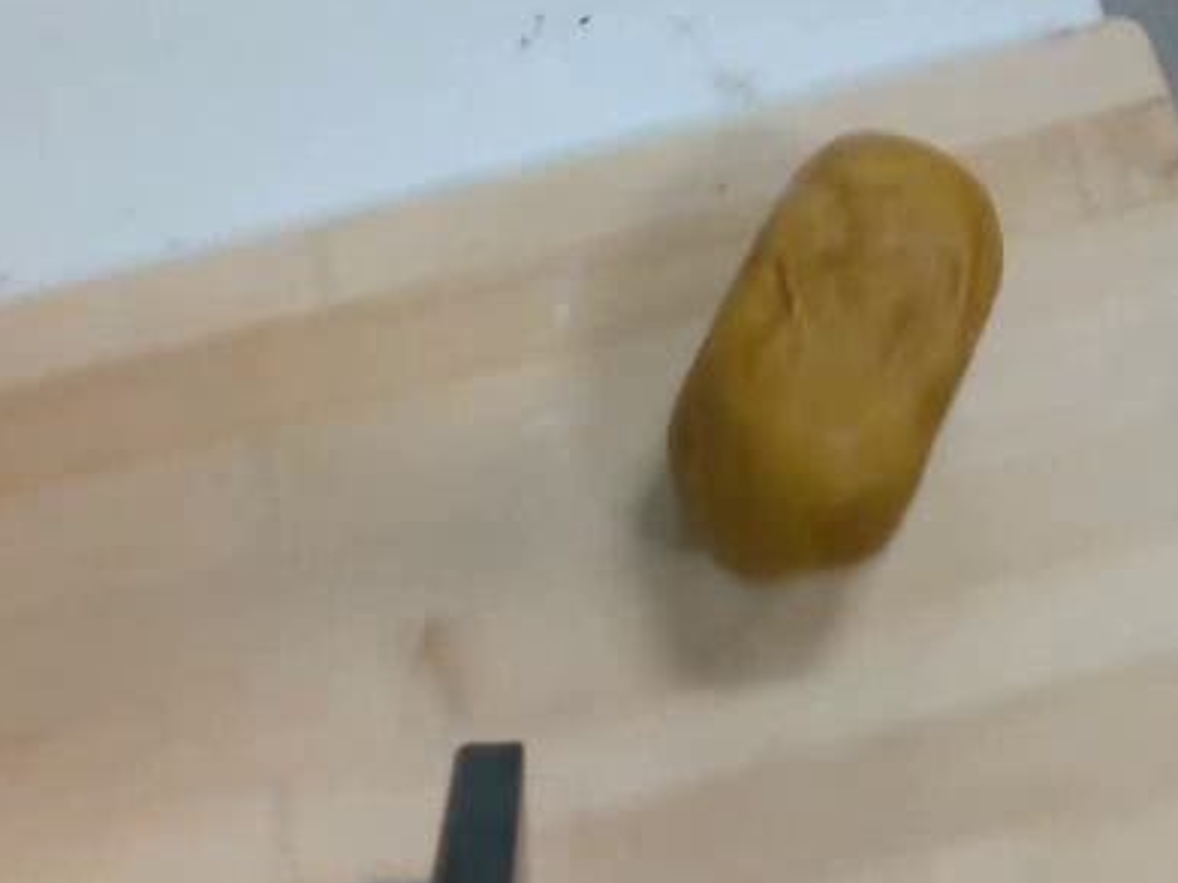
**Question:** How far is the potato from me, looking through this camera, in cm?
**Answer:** About 34.1 cm.

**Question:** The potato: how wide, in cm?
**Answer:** About 4.6 cm.

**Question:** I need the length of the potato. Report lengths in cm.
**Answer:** About 9.1 cm.

